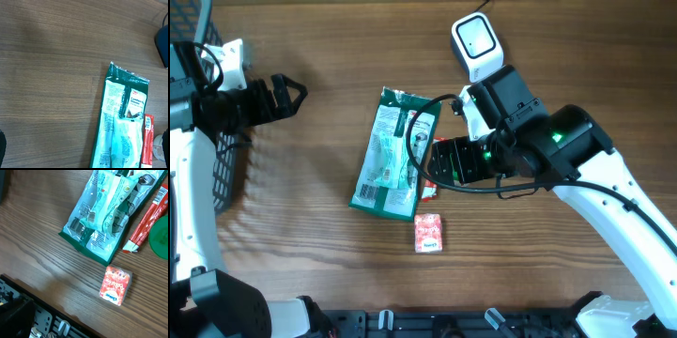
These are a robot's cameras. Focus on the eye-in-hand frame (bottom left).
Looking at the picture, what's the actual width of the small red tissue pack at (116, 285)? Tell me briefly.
That'd be about 5.5 centimeters.
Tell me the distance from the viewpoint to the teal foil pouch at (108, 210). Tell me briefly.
28.0 centimeters from the camera.
